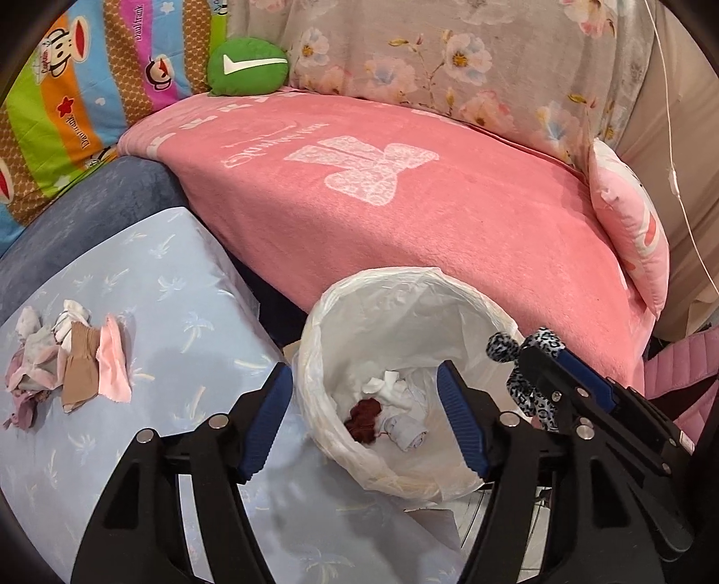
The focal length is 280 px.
How far apart are the light blue table at 179,279 and the plastic bag at 359,314 in real space, point to point?
(1) 40 cm
(2) 14 cm
(3) 24 cm
(4) 66 cm
3
How far apart are the dark red scrap at 364,415 and the pink blanket at 404,215 in real space, point to point?
(1) 30 cm
(2) 18 cm
1
How far apart are the surface at 481,276 and the surface at 309,298 in real space, point to point?
(1) 14 cm
(2) 59 cm
(3) 29 cm
3
How far apart are the surface at 450,113 and the surface at 225,245 in real space, point to point?
(1) 318 cm
(2) 199 cm
(3) 78 cm
(4) 125 cm
3
How far apart are the surface at 291,170 and the surface at 429,223 in real space, point to point?
(1) 23 cm
(2) 71 cm
(3) 40 cm
(4) 127 cm
1
Checking: how far is the pink blanket at 404,215 from my camera right now?
(1) 35 cm
(2) 16 cm
(3) 77 cm
1
Depth order question: does the light blue table at 179,279 come after the dark red scrap at 364,415 going away from the camera?
(1) Yes
(2) No
2
How far is the surface at 450,113 beyond the surface at 309,298 as seen from the camera?
(1) 8 cm
(2) 14 cm
(3) 26 cm
3
